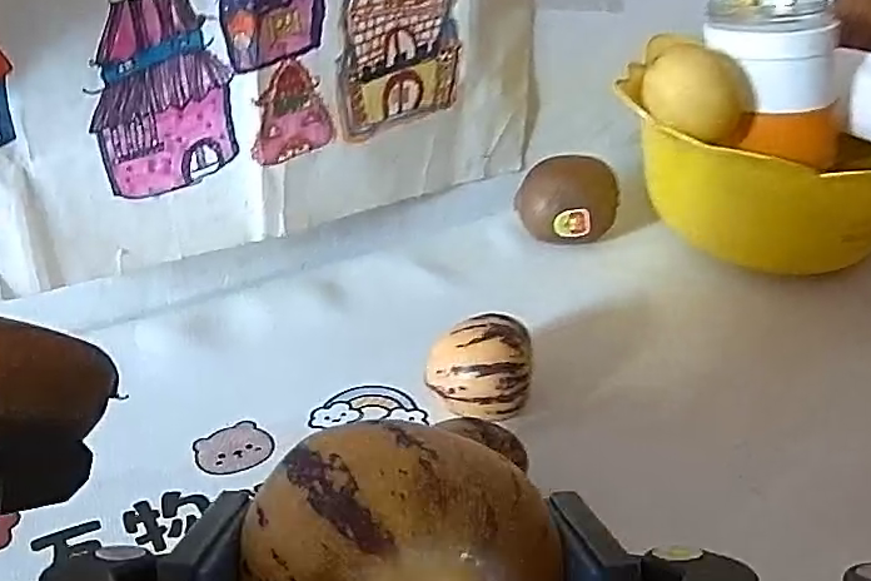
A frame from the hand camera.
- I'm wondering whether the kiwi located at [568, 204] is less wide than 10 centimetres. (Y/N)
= Y
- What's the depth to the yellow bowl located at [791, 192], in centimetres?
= 48.5
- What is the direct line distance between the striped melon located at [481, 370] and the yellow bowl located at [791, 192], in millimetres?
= 208
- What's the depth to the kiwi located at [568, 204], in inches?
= 22.4
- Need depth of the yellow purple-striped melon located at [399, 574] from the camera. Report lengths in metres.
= 0.109
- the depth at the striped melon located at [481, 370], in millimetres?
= 431
